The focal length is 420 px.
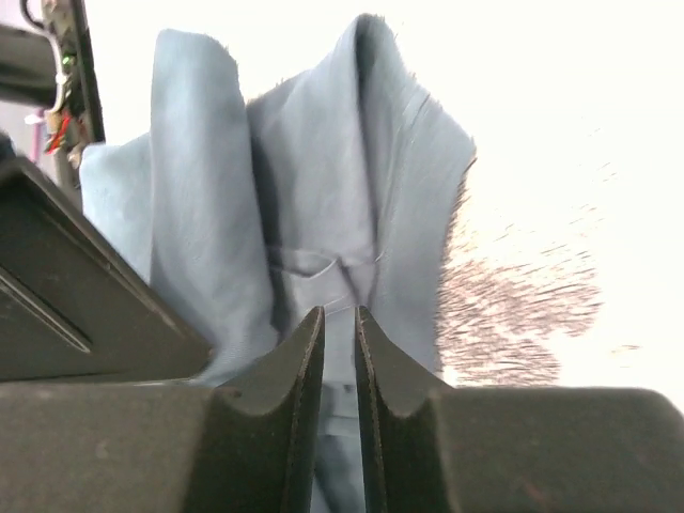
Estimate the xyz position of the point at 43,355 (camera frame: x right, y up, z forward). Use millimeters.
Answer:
(-81, -25, 112)

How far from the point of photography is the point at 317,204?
0.171 meters

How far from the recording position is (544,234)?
5.42 inches

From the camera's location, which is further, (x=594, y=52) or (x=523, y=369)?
(x=523, y=369)

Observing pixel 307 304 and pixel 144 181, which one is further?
pixel 144 181

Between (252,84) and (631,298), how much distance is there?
20.0 cm

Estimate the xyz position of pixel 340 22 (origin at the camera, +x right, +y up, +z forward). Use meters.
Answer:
(-0.001, 0.106, 0.185)

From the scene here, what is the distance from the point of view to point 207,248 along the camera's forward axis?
14.8 cm

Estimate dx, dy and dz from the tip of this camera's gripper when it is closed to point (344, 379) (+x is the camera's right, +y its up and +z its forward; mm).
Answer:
(2, -26, 10)

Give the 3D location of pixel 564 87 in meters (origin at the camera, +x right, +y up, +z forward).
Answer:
(0.070, 0.055, 0.131)

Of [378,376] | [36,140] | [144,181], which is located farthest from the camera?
[36,140]

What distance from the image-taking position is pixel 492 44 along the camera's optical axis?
144 mm

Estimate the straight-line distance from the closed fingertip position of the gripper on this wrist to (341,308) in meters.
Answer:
0.014

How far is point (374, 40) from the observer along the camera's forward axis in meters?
0.164

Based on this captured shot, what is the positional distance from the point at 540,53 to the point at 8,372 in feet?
0.592

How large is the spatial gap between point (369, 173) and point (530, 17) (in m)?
0.074

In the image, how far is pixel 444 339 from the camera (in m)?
0.164

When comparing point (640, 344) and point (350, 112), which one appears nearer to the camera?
point (640, 344)

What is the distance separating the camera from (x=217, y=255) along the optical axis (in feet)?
0.489

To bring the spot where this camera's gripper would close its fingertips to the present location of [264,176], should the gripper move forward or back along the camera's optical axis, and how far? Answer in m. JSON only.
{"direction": "forward", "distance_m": 0.040}

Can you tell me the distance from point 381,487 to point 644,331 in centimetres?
10.2

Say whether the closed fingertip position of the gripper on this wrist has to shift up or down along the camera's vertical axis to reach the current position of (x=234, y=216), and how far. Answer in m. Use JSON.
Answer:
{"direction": "up", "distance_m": 0.035}

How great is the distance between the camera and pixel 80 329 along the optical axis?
118mm

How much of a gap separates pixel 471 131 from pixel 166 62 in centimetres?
11.5

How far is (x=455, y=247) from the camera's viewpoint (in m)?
0.158

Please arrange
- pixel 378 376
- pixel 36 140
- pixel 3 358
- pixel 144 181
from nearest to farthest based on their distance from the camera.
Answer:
pixel 378 376, pixel 3 358, pixel 144 181, pixel 36 140

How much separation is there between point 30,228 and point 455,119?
0.140 metres
